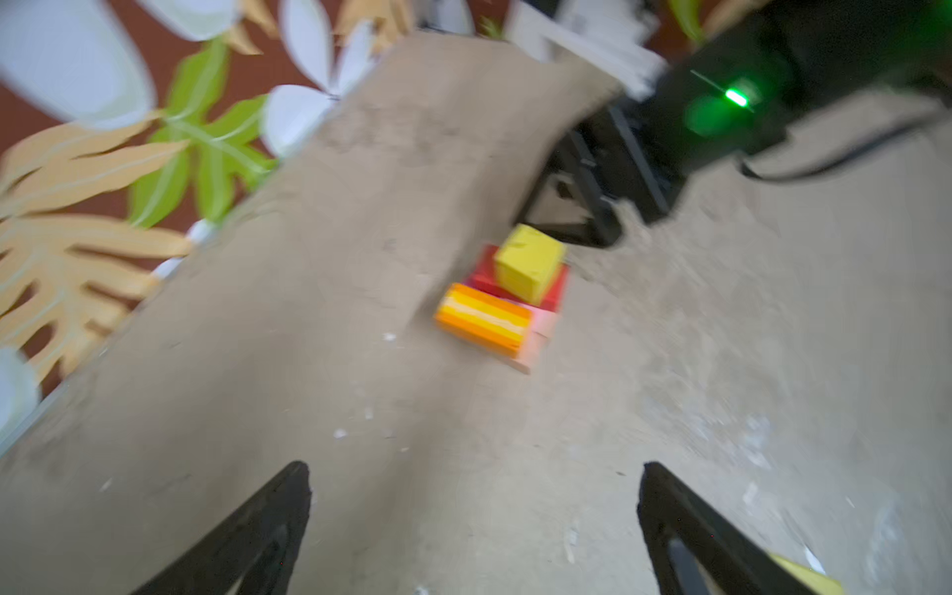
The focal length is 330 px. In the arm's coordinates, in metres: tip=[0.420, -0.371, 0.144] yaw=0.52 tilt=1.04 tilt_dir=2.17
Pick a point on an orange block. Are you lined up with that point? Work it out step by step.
Orange block: pixel (484, 319)
Going straight down, the gripper lands at: (498, 506)
Gap right in the picture ≈ -0.001 m
Gap up in the picture ≈ 0.094 m
Picture right, in the arm's axes = (cos(yaw), sin(yaw)) = (cos(0.52), sin(0.52)) = (0.868, 0.497)
Picture up, in the arm's axes = (-sin(yaw), cos(yaw)) = (-0.497, 0.868)
Move = gap right × picture right + gap up × picture up = -0.001 × (0.868, 0.497) + 0.094 × (-0.497, 0.868) = (-0.048, 0.081) m
Target = tip + move = (0.420, -0.371) + (-0.048, 0.081) = (0.372, -0.290) m
Distance to move = √((-0.048)² + 0.081²) = 0.094 m
Lined up (within 0.02 m)? 0.094 ≥ 0.02, so no
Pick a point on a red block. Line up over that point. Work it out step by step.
Red block: pixel (481, 279)
Going straight down, the gripper lands at: (498, 506)
Gap right in the picture ≈ -0.002 m
Gap up in the picture ≈ 0.121 m
Picture right, in the arm's axes = (cos(yaw), sin(yaw)) = (cos(0.52), sin(0.52)) = (0.868, 0.497)
Picture up, in the arm's axes = (-sin(yaw), cos(yaw)) = (-0.497, 0.868)
Move = gap right × picture right + gap up × picture up = -0.002 × (0.868, 0.497) + 0.121 × (-0.497, 0.868) = (-0.062, 0.104) m
Target = tip + move = (0.420, -0.371) + (-0.062, 0.104) = (0.358, -0.267) m
Distance to move = √((-0.062)² + 0.104²) = 0.121 m
Lined up before the move (within 0.02 m)? 0.121 ≥ 0.02, so no
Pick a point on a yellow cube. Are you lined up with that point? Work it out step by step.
Yellow cube: pixel (530, 255)
Going straight down, the gripper lands at: (498, 506)
Gap right in the picture ≈ 0.030 m
Gap up in the picture ≈ 0.115 m
Picture right, in the arm's axes = (cos(yaw), sin(yaw)) = (cos(0.52), sin(0.52)) = (0.868, 0.497)
Picture up, in the arm's axes = (-sin(yaw), cos(yaw)) = (-0.497, 0.868)
Move = gap right × picture right + gap up × picture up = 0.030 × (0.868, 0.497) + 0.115 × (-0.497, 0.868) = (-0.031, 0.115) m
Target = tip + move = (0.420, -0.371) + (-0.031, 0.115) = (0.389, -0.256) m
Distance to move = √((-0.031)² + 0.115²) = 0.119 m
Lined up (within 0.02 m)? 0.119 ≥ 0.02, so no
